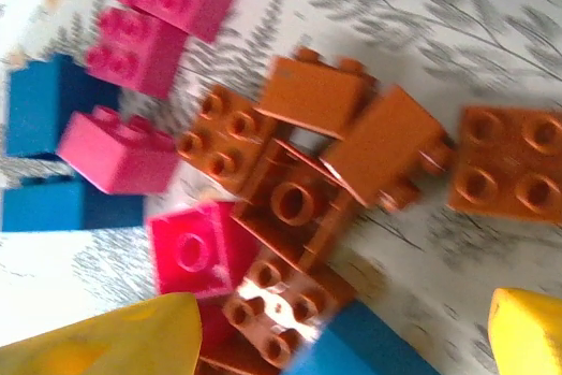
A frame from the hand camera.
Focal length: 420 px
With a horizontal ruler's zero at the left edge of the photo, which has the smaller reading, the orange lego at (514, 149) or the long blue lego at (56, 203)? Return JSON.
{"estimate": "the long blue lego"}
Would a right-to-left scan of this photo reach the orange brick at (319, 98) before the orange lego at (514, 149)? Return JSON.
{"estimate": "no"}
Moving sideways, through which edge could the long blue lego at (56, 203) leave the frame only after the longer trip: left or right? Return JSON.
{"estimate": "right"}
